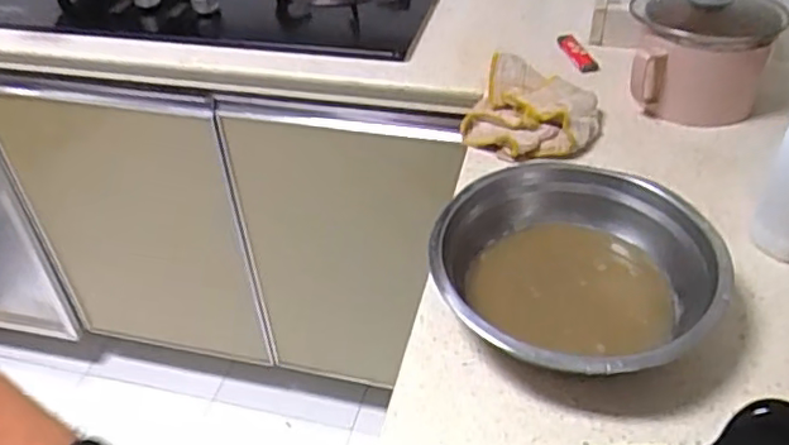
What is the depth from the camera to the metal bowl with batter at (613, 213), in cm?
60.6
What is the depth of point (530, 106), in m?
0.816
